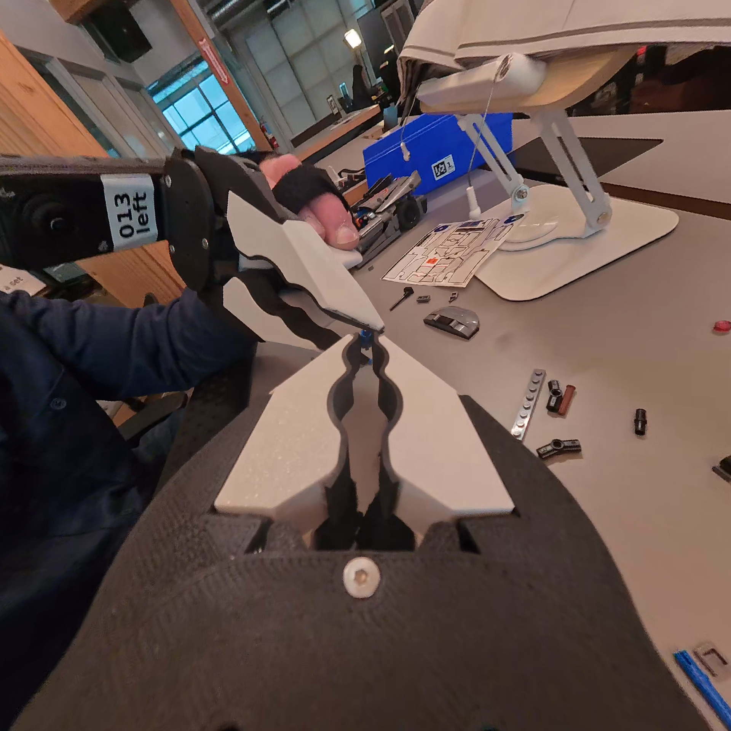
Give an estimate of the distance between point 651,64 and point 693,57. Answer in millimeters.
225 mm
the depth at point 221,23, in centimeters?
449.7 cm
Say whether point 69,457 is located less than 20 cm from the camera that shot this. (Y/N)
N
